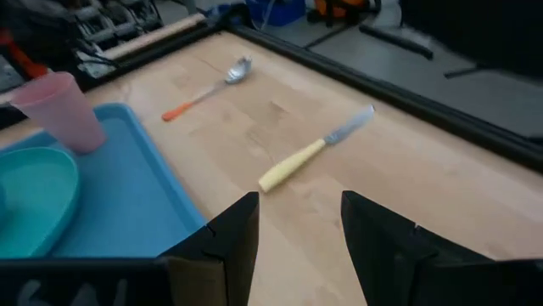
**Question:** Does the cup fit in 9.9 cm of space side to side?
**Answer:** Yes

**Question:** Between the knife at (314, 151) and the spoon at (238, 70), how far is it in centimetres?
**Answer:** 25 cm

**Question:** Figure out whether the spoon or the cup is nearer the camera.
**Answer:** The cup

